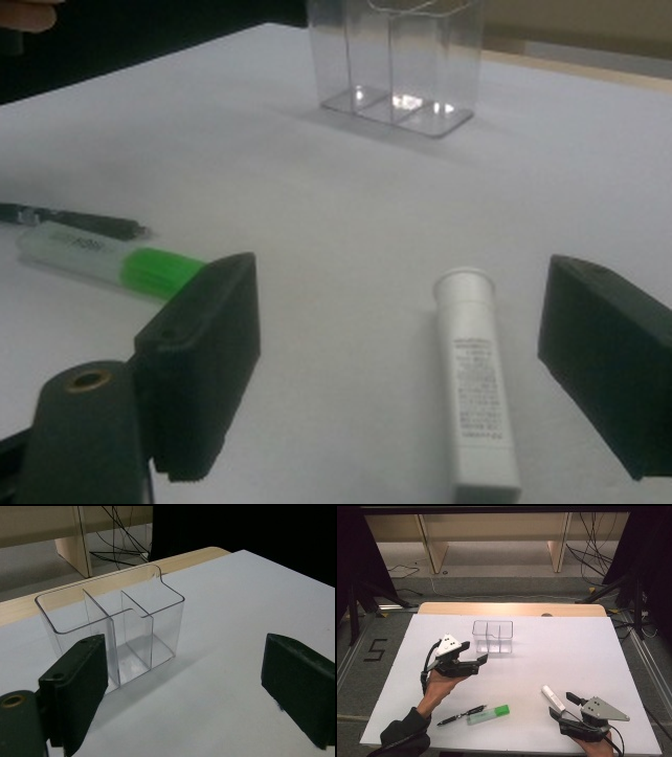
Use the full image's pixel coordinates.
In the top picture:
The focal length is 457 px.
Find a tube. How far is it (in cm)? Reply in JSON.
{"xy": [479, 383], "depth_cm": 15.6}
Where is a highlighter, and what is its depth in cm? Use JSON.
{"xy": [107, 257], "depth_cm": 23.7}
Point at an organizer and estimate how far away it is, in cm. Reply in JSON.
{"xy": [395, 64], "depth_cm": 32.5}
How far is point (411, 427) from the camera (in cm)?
16.9
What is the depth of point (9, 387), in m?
0.194
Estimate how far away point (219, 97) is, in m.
0.433
